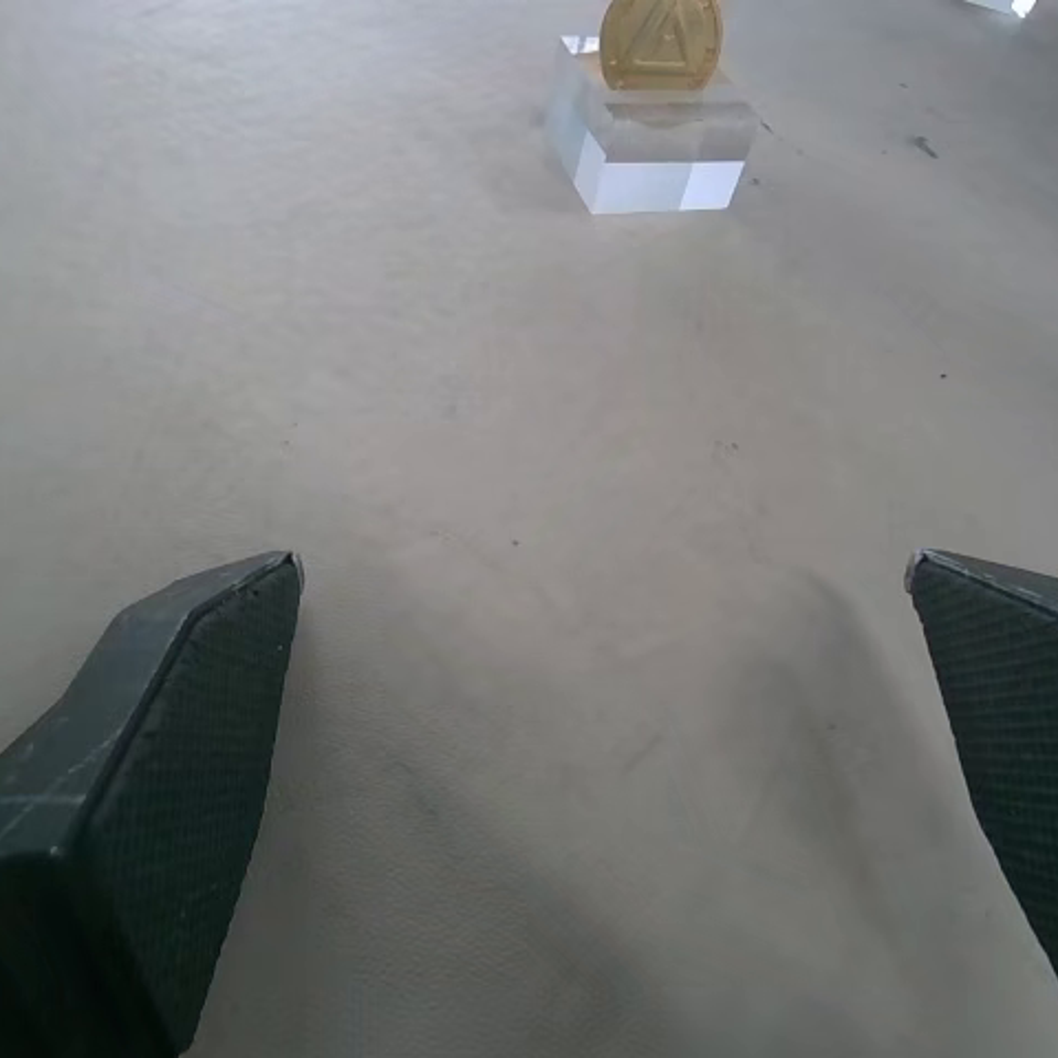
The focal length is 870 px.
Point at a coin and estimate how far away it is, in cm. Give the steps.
Position in the image: (662, 45)
Edge pixels: (600, 45), (719, 45)
Size in the image = 719 - 600 = 119 px
Actual size ≈ 2.2 cm
Depth = focal length × actual size / size in the image = 870 × 2.2 / 119 = 16.1 cm
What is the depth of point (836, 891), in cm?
9.0
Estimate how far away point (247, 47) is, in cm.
17.3
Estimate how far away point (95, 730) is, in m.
0.062
